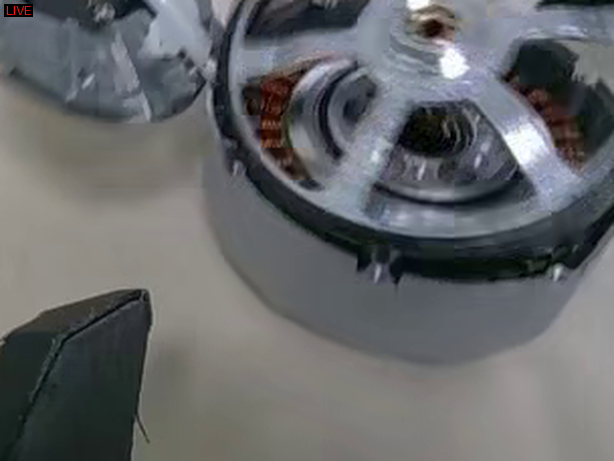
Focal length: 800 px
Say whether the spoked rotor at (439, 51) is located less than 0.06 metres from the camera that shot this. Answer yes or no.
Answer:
No.
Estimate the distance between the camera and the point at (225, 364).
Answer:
0.13 metres.
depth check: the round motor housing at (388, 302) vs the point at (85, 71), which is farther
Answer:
The round motor housing at (388, 302).
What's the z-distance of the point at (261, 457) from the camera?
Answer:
0.12 metres.
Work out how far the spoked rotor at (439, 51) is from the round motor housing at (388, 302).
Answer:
0.04 metres.
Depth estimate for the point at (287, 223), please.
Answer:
0.13 metres.
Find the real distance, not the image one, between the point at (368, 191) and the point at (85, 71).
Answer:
0.04 metres.
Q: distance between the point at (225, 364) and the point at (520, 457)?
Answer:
0.05 metres.
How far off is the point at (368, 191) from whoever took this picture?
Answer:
0.12 metres.
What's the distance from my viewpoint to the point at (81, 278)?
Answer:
0.14 metres.
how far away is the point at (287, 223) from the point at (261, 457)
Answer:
0.04 metres.
